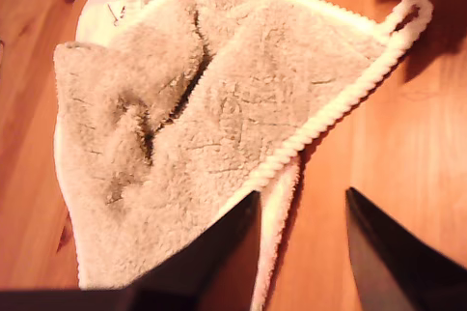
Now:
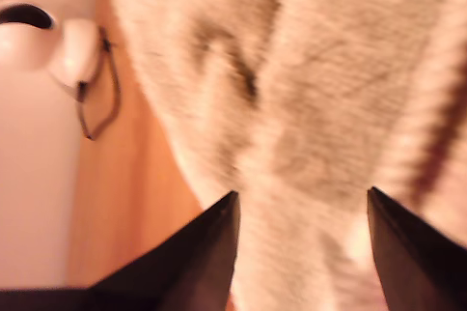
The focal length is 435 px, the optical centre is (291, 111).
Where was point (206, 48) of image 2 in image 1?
[124, 110]
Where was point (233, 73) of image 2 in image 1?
[139, 131]
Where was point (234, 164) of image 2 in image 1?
[123, 195]
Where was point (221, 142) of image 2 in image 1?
[116, 177]
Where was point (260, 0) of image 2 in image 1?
[173, 89]
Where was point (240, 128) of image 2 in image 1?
[134, 171]
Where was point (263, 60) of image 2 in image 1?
[163, 128]
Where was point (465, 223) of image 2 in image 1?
hidden
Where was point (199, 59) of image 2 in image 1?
[116, 115]
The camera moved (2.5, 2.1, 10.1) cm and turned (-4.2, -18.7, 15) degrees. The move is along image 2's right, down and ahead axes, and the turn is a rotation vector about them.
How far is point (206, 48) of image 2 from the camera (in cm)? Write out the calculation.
Match in image 1: (124, 110)
Lens distortion: small
Corrected for the turn = (124, 110) rotated by (4.2, 18.7, -15) degrees = (273, 102)
Parallax in x = 273 - 206 = 67 px
Pixels from centre = 273 - 291 = -18 px
Depth = (focal length * move right - pixels from centre * move ahead) / parallax = (435 * 2.5 - (-18) * 10.1) / 67 = (1087.5 - (-181.8)) / 67 = 1269.3 / 67 = 18.9 cm
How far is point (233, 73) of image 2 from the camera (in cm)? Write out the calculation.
Match in image 1: (139, 131)
Lens distortion: small
Corrected for the turn = (139, 131) rotated by (4.2, 18.7, -15) degrees = (291, 117)
Parallax in x = 291 - 233 = 58 px
Pixels from centre = 291 - 291 = 0 px
Depth = (focal length * move right - pixels from centre * move ahead) / parallax = (435 * 2.5 - 0 * 10.1) / 58 = (1087.5 - 0) / 58 = 1087.5 / 58 = 18.8 cm
